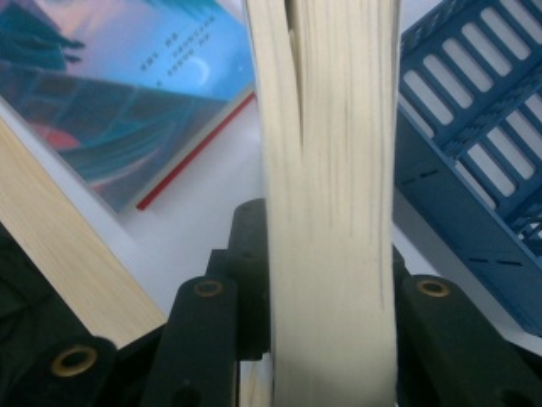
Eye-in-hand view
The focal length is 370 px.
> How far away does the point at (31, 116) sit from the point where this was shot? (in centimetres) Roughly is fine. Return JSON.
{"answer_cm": 27}
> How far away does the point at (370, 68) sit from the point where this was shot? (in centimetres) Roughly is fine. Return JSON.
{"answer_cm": 7}
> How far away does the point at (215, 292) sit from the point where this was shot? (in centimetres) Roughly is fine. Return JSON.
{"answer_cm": 7}
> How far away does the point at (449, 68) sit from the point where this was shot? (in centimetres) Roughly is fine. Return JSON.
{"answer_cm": 33}
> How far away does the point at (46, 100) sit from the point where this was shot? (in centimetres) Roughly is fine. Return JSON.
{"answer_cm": 28}
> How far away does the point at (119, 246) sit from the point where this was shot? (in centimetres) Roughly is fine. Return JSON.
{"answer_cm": 31}
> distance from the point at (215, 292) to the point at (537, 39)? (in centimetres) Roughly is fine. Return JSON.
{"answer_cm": 40}
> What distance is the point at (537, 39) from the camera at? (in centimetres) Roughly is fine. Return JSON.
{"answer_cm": 34}
